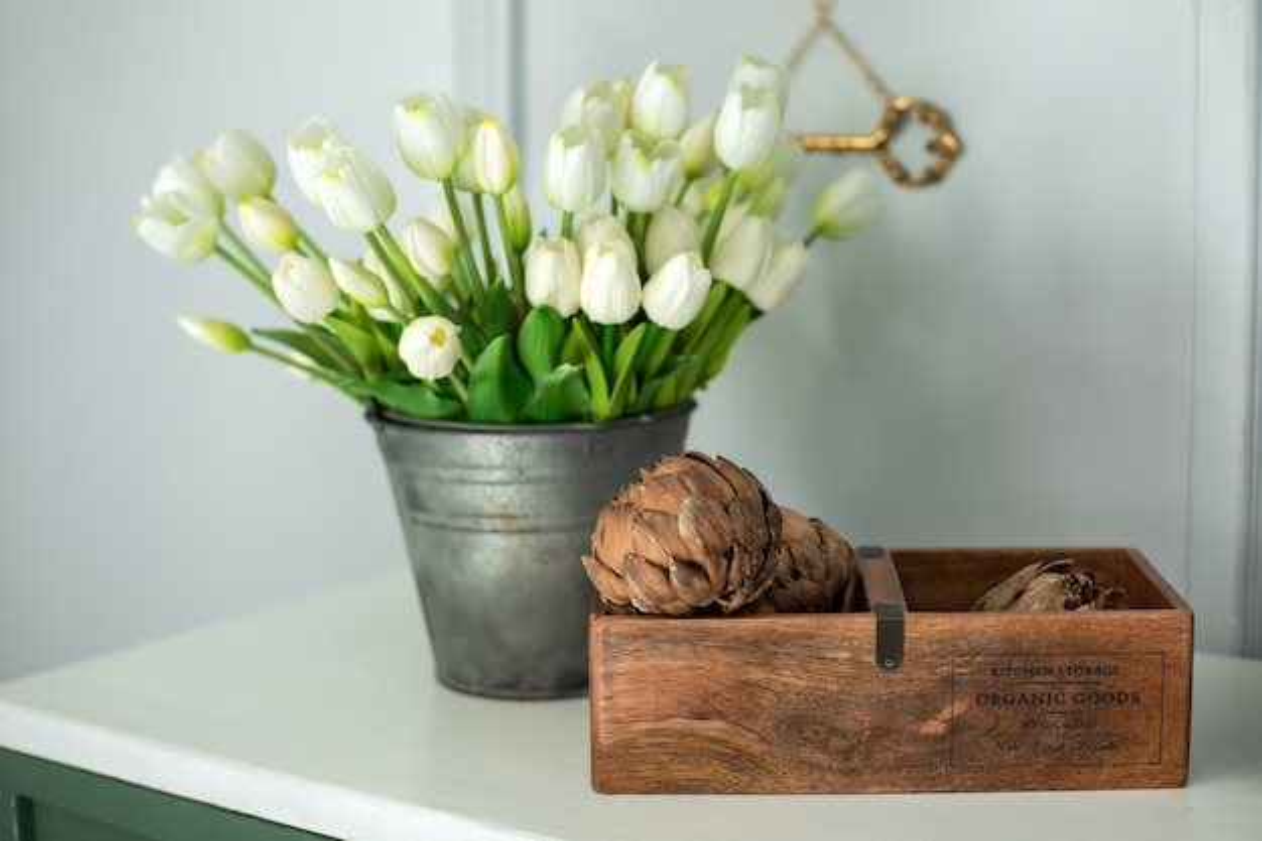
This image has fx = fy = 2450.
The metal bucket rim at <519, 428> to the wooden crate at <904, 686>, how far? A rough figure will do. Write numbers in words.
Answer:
twenty-six centimetres
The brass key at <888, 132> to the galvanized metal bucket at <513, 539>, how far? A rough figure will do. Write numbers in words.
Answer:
thirty-seven centimetres
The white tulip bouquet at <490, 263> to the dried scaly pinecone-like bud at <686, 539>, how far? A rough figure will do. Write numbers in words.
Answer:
twenty-three centimetres
